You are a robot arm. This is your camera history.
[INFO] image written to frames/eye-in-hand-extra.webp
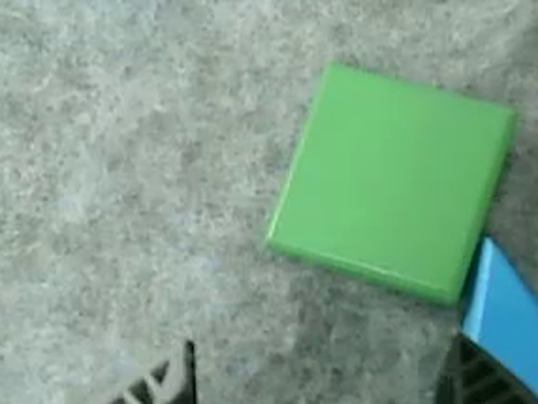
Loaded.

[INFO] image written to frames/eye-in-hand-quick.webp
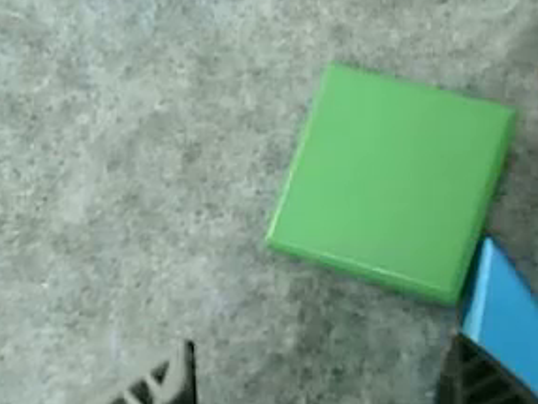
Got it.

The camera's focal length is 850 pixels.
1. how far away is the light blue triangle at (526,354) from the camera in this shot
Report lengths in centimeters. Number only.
12.4
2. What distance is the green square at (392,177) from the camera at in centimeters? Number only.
13.6
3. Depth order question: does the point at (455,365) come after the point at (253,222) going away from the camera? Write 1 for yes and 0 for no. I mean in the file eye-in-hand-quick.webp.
0
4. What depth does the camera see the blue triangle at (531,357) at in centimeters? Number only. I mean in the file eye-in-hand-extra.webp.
12.5
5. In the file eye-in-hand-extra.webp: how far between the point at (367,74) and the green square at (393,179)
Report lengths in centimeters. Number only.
1.8
